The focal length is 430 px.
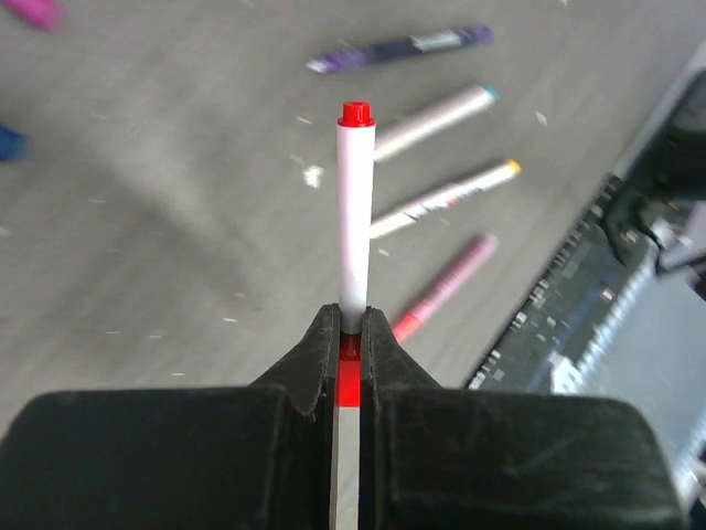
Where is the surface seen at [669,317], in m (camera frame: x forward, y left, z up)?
(0.488, -0.361, -0.058)

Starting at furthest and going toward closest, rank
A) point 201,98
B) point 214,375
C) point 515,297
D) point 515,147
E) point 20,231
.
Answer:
point 515,297, point 515,147, point 214,375, point 201,98, point 20,231

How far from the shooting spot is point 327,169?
0.736ft

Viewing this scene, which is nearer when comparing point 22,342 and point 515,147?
point 22,342

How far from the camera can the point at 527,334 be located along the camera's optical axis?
0.348 m

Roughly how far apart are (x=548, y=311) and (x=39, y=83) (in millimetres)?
358

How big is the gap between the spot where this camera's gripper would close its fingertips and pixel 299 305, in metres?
0.086

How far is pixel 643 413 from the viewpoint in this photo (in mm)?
503

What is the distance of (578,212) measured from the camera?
35.5 cm

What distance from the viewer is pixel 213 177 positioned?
195 mm

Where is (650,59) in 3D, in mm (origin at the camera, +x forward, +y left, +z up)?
(368, -256, 178)

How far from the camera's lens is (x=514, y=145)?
0.974ft

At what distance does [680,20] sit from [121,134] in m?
0.466

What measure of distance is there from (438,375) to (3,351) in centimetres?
24.2

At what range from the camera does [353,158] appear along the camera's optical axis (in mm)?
111

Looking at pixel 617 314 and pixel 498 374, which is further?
pixel 617 314

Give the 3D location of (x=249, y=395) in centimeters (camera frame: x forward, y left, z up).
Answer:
(3.4, 0.8, -1.0)

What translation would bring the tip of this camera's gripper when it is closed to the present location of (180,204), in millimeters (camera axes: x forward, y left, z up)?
(40, 74, 44)

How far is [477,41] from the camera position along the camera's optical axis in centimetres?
25.8

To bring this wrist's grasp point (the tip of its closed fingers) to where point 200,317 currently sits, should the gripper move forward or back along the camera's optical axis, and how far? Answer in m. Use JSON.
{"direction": "forward", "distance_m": 0.055}

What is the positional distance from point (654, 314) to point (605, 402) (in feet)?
1.744

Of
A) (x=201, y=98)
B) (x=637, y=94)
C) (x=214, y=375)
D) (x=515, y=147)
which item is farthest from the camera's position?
(x=637, y=94)

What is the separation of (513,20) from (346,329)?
0.811ft

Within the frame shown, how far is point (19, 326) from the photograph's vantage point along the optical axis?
167 millimetres

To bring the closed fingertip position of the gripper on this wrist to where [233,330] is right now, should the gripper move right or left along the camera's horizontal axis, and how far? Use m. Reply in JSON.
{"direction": "left", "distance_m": 0.057}

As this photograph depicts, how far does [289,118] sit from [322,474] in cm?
18.1

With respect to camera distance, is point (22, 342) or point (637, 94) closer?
point (22, 342)
